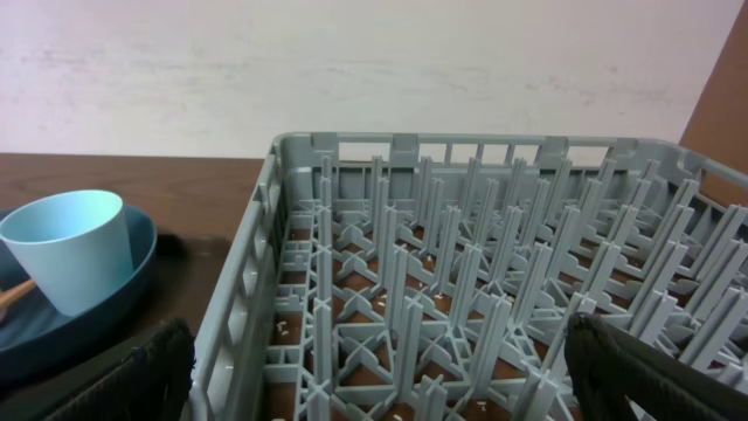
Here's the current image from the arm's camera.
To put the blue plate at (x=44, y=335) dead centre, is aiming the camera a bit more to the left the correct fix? yes
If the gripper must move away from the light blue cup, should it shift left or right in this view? right
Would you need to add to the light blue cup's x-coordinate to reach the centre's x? yes
